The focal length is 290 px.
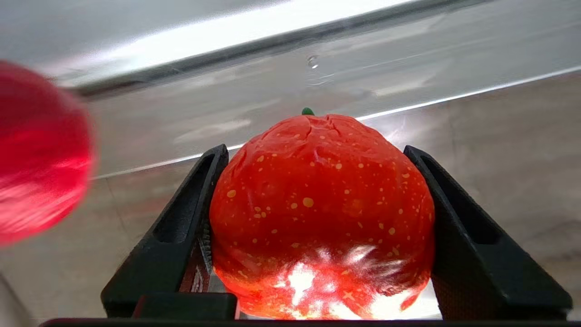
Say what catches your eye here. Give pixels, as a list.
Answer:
- speckled red tomato [320, 214]

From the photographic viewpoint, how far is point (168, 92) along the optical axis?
8.86 inches

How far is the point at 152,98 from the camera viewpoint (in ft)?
0.740

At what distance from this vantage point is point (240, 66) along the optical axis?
22.0 cm
